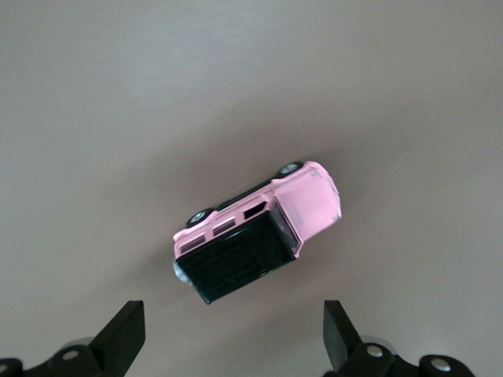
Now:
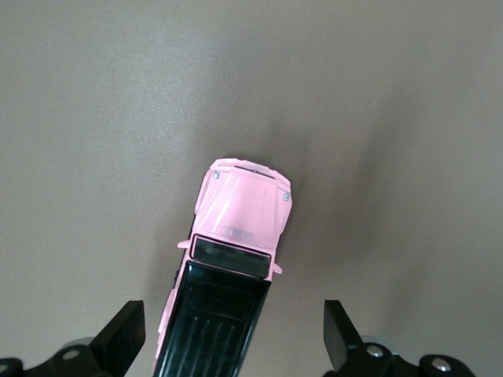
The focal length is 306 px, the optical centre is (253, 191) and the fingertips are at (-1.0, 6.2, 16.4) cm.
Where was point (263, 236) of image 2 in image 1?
[306, 229]
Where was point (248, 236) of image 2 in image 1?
[299, 222]
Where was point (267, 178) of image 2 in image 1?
[335, 199]
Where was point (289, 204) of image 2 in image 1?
[331, 222]
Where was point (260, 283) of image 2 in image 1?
[289, 255]
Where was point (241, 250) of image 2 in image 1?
[289, 227]
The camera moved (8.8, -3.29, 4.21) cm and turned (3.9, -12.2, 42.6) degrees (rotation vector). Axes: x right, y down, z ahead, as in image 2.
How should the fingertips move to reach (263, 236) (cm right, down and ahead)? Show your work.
Same point in image 1: (306, 229)
Lens distortion: small
Without the rotation = (306, 229) rotated by (-3.9, 12.2, -42.6) degrees = (392, 178)
Shift in x = 392 − 263 = 129 px
Pixels from centre = 392 − 253 = 139 px
Depth = (focal length × move right − pixels from centre × move ahead) / shift = (306 × 8.8 − 139 × 4.21) / 129 = (2692.8 − 585.19) / 129 = 2107.61 / 129 = 16.3 cm
Right of the camera = (x − centre x) × depth / focal length = (263 − 253) × 16.3 / 306 = 0.5 cm
Down from the camera = (y − centre y) × depth / focal length = (236 − 191) × 16.3 / 306 = 2.4 cm
Offset = (right, down, depth) − fingertips = (0.5, 2.4, 16.3) − (-1.0, 6.2, 16.4) = (1.5, -3.8, -0.1) cm
Between the fingers? no
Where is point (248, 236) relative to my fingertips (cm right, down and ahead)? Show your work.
Same point in image 1: (299, 222)
Lens distortion: small
Without the rotation = (299, 222) rotated by (-3.9, 12.2, -42.6) degrees = (381, 178)
Shift in x = 381 − 248 = 133 px
Pixels from centre = 381 − 253 = 128 px
Depth = (focal length × move right − pixels from centre × move ahead) / shift = (306 × 8.8 − 128 × 4.21) / 133 = (2692.8 − 538.88) / 133 = 2153.92 / 133 = 16.2 cm
Right of the camera = (x − centre x) × depth / focal length = (248 − 253) × 16.2 / 306 = -0.3 cm
Down from the camera = (y − centre y) × depth / focal length = (236 − 191) × 16.2 / 306 = 2.4 cm
Offset = (right, down, depth) − fingertips = (-0.3, 2.4, 16.2) − (-1.0, 6.2, 16.4) = (0.7, -3.8, -0.2) cm
Between the fingers? no
